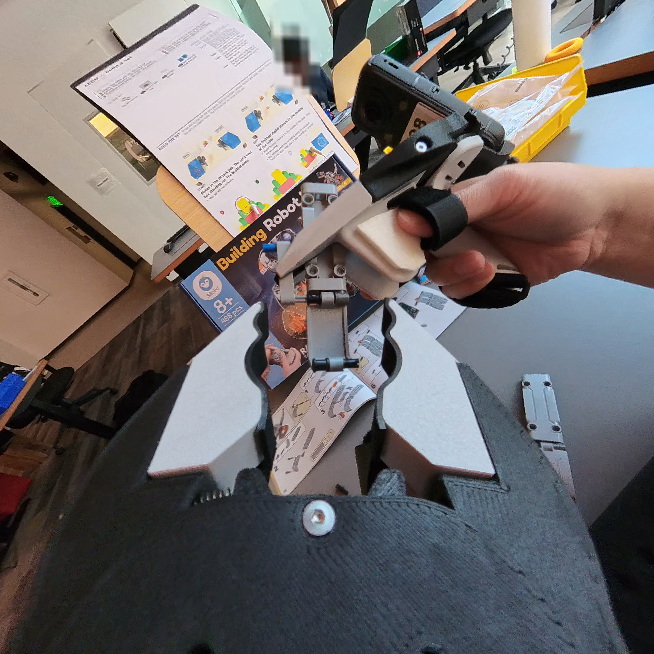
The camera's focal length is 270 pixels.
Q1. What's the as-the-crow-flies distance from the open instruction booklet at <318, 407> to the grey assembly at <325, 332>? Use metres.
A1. Somewhere around 0.262 m.

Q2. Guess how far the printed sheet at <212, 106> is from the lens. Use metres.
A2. 0.460 m from the camera.

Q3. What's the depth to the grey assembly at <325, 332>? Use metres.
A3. About 0.158 m from the camera.

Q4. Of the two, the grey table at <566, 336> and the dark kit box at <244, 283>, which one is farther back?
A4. I think the dark kit box.

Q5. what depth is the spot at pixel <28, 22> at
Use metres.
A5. About 2.747 m.

